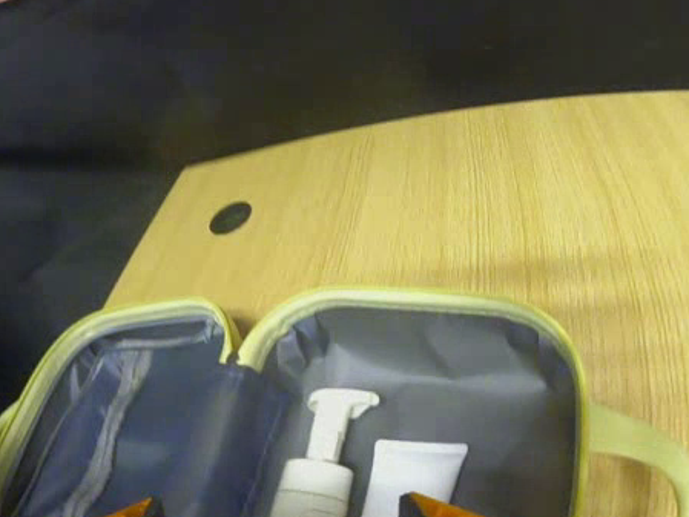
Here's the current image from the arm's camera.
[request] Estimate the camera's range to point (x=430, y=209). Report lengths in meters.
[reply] Close to 0.481m.
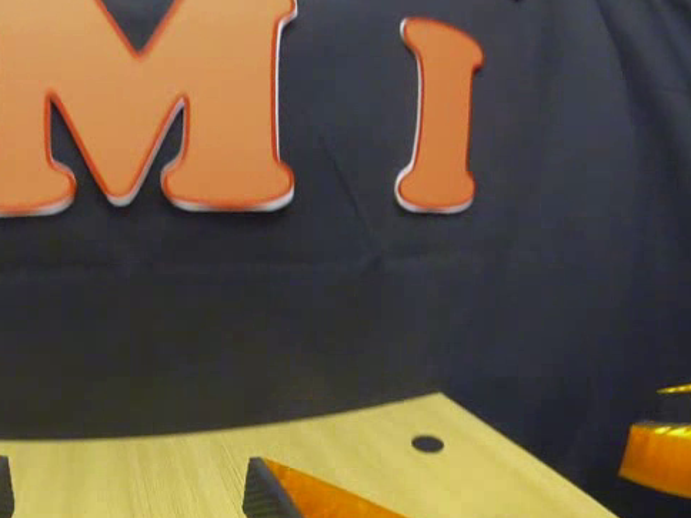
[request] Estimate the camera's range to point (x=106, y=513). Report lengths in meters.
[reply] Close to 0.469m.
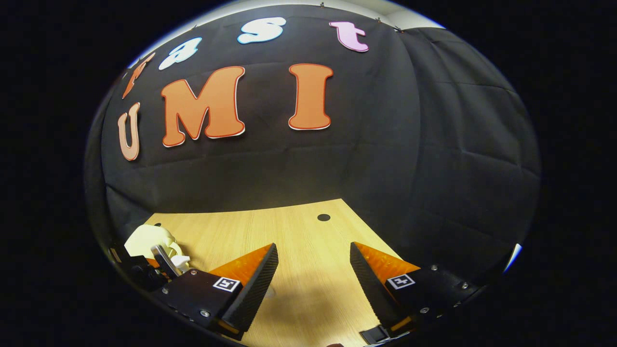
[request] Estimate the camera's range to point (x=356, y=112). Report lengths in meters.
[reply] Close to 0.574m.
